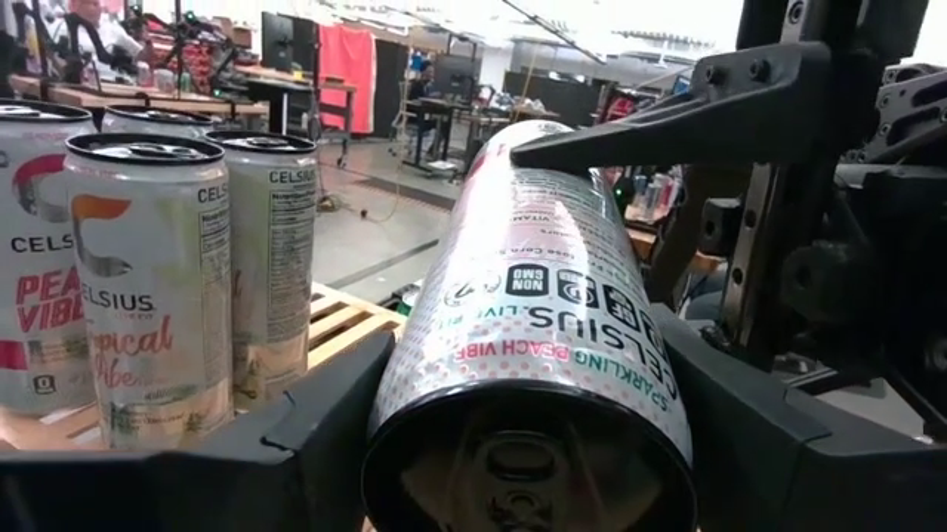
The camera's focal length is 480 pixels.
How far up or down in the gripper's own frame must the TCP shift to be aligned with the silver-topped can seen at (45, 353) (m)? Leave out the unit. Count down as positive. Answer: 0.067
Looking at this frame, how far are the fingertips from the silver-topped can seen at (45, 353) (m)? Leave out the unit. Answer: 0.266
